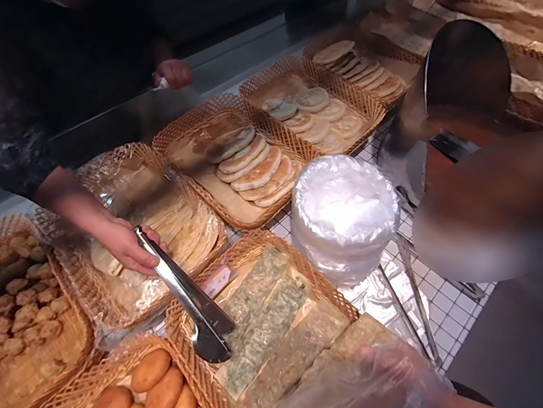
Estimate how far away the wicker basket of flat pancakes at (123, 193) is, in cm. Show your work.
Edges: (71, 292), (186, 179)
Real span ≈ 37.8 cm
Span in the image = √((186 - 71)² + (292 - 179)²) = 161 px
Focal length ≈ 260 px
Distance from the camera = focal length × real span / span in the image = 260 × 37.8 / 161 = 61.0 cm
